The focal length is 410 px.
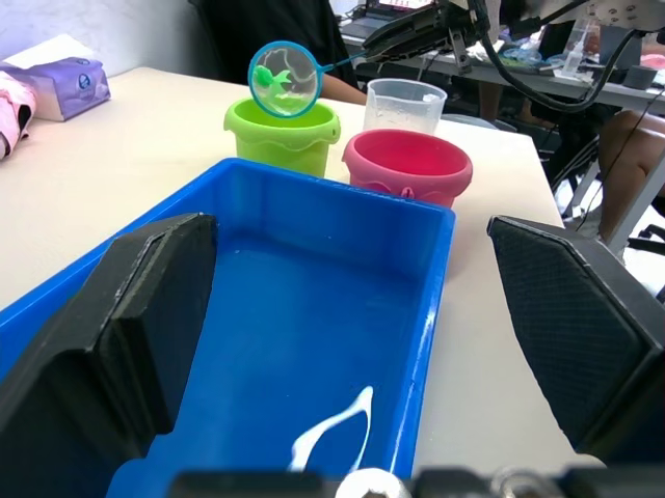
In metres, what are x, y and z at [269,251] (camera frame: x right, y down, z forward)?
(-0.054, 0.003, 0.353)

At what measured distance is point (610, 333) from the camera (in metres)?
0.061

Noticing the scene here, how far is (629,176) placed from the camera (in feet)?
3.844

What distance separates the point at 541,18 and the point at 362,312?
282mm

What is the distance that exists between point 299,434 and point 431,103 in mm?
306

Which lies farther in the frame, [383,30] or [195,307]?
[383,30]

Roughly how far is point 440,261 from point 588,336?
0.182 m

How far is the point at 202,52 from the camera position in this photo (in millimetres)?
954

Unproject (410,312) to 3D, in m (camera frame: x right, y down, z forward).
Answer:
(0.058, 0.048, 0.302)

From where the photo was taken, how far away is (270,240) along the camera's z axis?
354 mm

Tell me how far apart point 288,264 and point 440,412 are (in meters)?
0.167

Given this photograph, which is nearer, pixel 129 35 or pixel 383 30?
pixel 383 30

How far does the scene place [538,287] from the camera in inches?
3.09

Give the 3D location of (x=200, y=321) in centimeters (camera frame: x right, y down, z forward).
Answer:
(-2.8, 1.5, 8.5)

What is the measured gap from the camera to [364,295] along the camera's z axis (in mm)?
316

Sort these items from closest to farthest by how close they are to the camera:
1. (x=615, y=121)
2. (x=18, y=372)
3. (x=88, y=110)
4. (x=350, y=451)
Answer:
(x=18, y=372)
(x=350, y=451)
(x=88, y=110)
(x=615, y=121)

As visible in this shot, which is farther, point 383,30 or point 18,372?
point 383,30

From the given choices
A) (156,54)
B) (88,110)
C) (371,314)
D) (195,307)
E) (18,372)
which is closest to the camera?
(18,372)

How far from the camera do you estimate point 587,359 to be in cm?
6.5

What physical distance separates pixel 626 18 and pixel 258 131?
315 millimetres

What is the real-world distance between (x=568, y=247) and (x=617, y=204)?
4.622ft

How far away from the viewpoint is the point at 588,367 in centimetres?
6.5

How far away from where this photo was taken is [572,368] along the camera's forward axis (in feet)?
0.227
